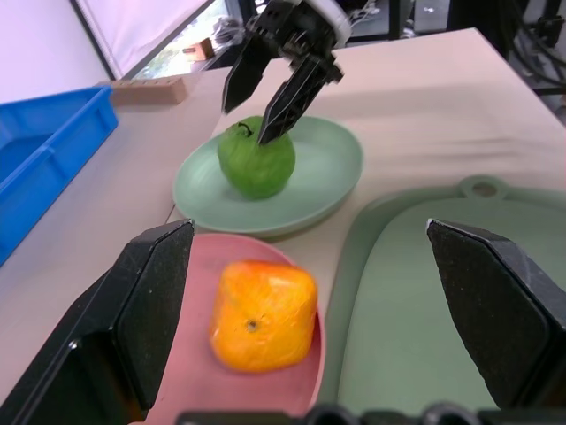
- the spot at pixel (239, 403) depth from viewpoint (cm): 20.8
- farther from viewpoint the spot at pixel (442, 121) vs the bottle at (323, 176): bottle not found
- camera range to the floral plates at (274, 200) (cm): can't see any floral plates
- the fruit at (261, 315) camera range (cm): 18.8
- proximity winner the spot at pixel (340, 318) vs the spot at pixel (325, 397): spot at pixel (325, 397)
